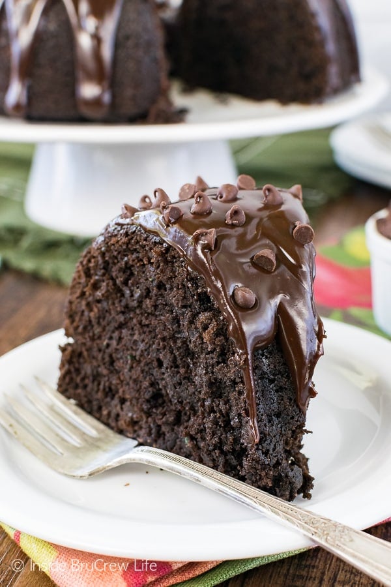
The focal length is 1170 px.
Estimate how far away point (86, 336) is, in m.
0.412
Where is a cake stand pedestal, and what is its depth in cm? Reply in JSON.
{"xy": [115, 178], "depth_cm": 63.5}
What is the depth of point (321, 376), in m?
0.416
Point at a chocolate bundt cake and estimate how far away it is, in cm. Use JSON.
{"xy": [201, 329], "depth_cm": 36.3}
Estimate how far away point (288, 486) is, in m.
0.355
